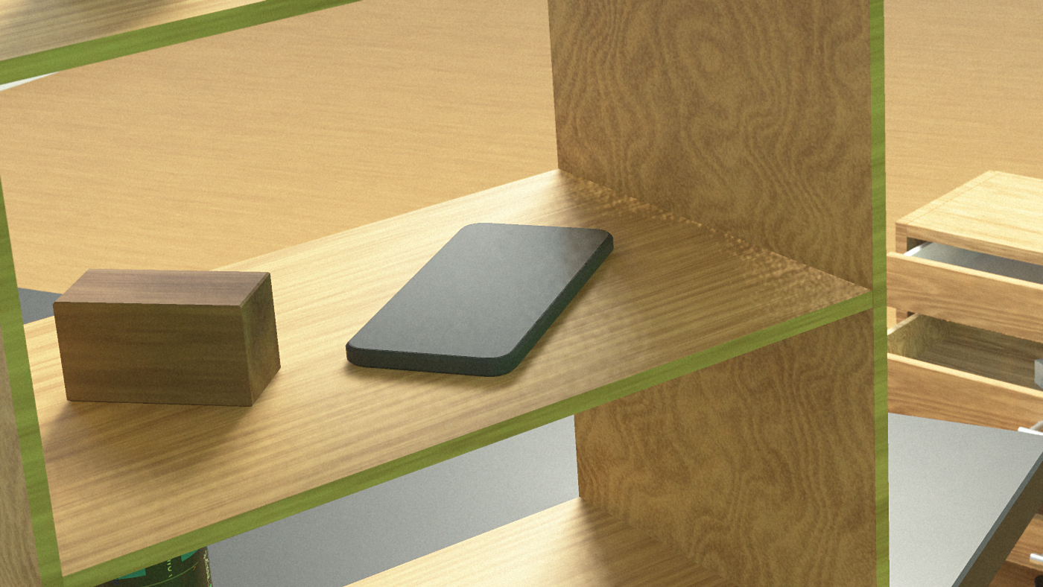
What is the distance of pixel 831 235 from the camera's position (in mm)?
1025

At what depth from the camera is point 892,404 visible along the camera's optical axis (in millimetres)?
2674

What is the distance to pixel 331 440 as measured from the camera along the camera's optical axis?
0.907 m

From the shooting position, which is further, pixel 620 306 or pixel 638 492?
pixel 638 492

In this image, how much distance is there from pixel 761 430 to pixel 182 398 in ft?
0.965

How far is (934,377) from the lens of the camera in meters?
2.622

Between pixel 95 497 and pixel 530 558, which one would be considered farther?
pixel 530 558

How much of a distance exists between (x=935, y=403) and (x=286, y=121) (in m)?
2.353

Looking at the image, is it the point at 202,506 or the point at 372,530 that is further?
the point at 372,530

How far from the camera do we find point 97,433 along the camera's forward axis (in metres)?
0.927

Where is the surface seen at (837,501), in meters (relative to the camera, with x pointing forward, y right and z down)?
(1.071, 0.143, 0.094)

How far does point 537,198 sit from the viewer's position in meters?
1.149

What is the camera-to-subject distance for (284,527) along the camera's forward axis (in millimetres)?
1263

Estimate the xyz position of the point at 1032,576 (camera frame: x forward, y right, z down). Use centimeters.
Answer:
(280.1, 60.2, 33.4)

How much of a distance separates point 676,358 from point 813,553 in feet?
0.597

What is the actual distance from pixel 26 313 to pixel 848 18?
0.769m

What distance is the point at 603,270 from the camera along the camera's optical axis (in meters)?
1.054
